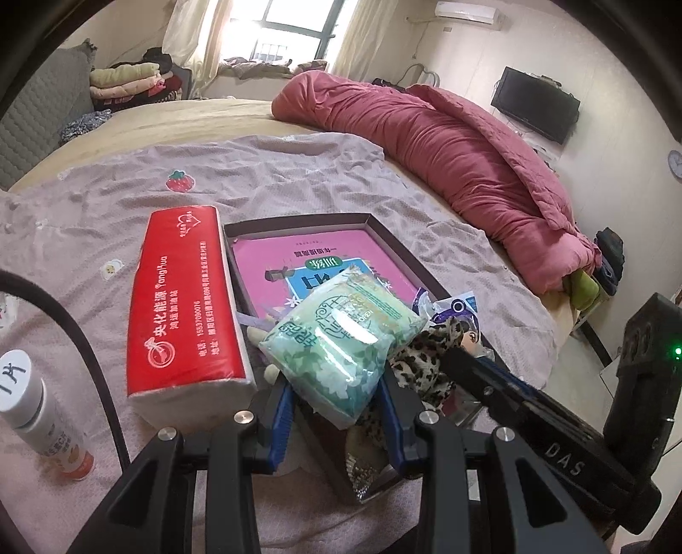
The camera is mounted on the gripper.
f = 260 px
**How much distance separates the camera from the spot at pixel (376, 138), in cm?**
About 78.3 centimetres

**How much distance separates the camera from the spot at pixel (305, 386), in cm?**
About 10.0 centimetres

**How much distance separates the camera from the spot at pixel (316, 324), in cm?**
About 11.3 centimetres

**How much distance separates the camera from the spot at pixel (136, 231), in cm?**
About 27.5 centimetres

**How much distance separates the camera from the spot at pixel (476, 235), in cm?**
About 47.7 centimetres

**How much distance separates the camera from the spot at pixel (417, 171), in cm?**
About 73.4 centimetres

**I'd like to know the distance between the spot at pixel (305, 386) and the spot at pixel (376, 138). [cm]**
About 91.5 centimetres

